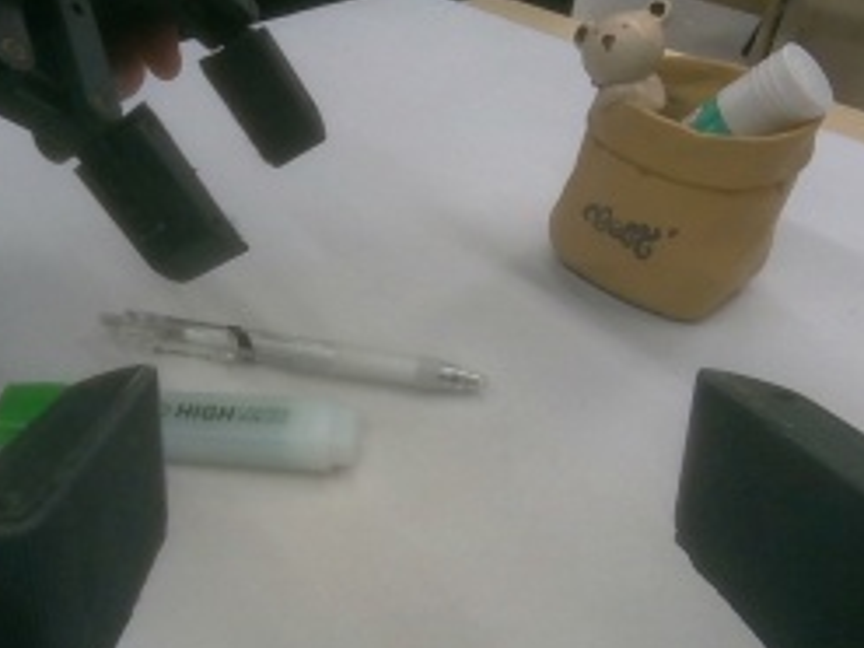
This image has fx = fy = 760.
> Does the white-capped tube measure over 2in across?
Options: No | Yes
No
> To reach the pouch, which vertical direction in the picture must the white-capped tube travel?
Options: up | down
down
> Camera stays still; the white-capped tube moves. Right or left to be horizontally centred?
Options: right | left
left
> In which horizontal direction must the pouch be translated to be centred in the frame?
Options: right | left
left
